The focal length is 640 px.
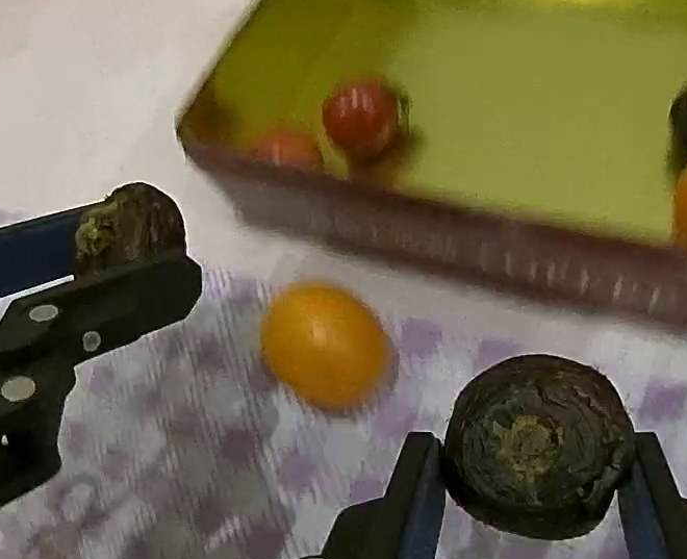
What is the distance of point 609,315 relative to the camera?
0.181 m

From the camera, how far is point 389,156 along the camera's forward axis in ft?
0.790

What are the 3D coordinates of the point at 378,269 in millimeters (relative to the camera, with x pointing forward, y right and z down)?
(222, 12, -4)

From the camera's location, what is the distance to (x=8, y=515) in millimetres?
252

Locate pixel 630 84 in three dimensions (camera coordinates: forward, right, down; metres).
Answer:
(0.214, 0.103, -0.074)

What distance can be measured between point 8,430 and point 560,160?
7.35 inches

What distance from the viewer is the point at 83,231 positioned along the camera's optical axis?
17.2 cm

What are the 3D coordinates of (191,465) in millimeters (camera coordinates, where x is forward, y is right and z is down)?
(221, -58, 65)

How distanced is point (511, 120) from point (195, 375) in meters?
0.151

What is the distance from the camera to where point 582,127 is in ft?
0.700

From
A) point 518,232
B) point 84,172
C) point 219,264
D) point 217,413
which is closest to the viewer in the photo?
point 518,232

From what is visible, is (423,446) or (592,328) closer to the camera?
(423,446)

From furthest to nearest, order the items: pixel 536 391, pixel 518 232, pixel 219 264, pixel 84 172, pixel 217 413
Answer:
pixel 84 172 → pixel 219 264 → pixel 217 413 → pixel 518 232 → pixel 536 391

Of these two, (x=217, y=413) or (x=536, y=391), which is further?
(x=217, y=413)

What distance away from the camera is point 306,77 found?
0.280 metres

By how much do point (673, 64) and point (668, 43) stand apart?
1.2cm

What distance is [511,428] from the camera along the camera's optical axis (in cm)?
10.6

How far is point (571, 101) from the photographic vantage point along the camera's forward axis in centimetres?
22.0

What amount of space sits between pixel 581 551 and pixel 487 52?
0.191 meters

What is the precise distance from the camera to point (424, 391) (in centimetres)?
19.6

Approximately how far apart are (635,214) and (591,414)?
0.112m

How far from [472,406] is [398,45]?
201 mm

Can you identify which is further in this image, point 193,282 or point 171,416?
point 171,416
